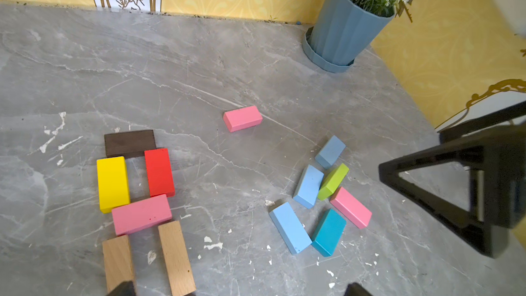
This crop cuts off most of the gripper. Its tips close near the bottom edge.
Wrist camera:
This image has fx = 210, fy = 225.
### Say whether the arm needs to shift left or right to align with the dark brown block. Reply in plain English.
For the dark brown block, it's left.

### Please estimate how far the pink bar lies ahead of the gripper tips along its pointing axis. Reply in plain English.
13.5 centimetres or so.

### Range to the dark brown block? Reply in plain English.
That's 27.7 centimetres.

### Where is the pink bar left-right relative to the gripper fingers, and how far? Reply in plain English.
About 10.7 centimetres left.

